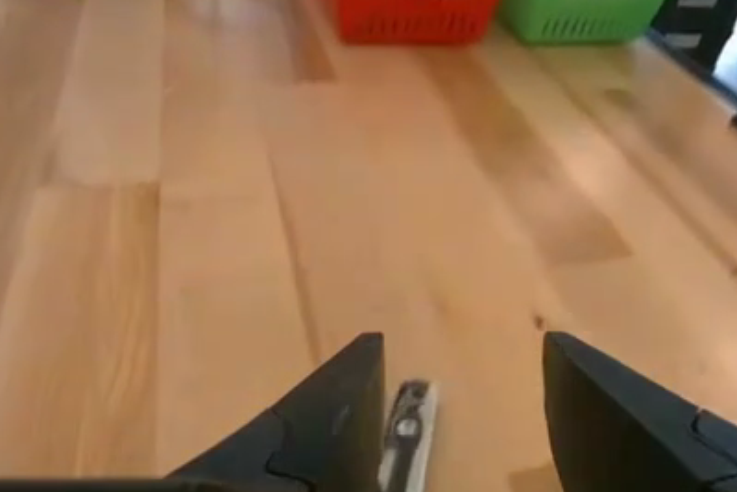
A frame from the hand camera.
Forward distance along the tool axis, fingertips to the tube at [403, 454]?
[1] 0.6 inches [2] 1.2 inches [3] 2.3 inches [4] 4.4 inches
2
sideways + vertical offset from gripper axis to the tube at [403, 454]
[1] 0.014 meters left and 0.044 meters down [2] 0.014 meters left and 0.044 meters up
1
